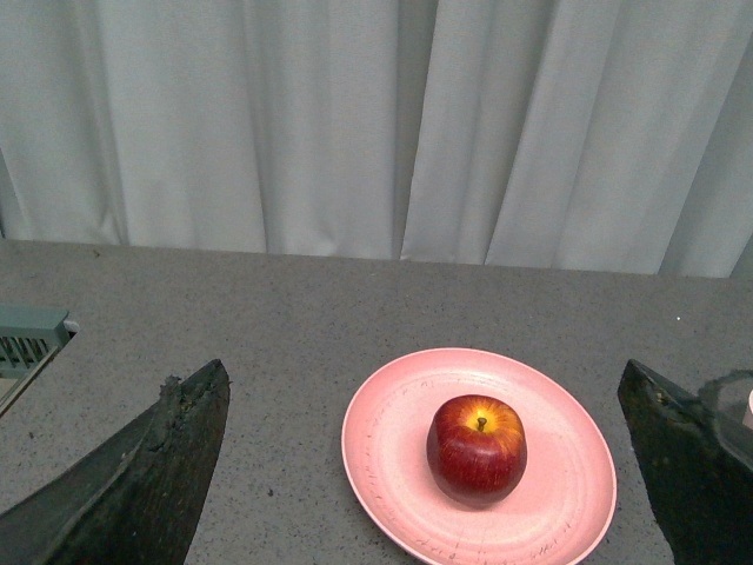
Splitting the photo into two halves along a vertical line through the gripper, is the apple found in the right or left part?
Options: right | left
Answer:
right
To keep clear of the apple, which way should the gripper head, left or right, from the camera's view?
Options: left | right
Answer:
left
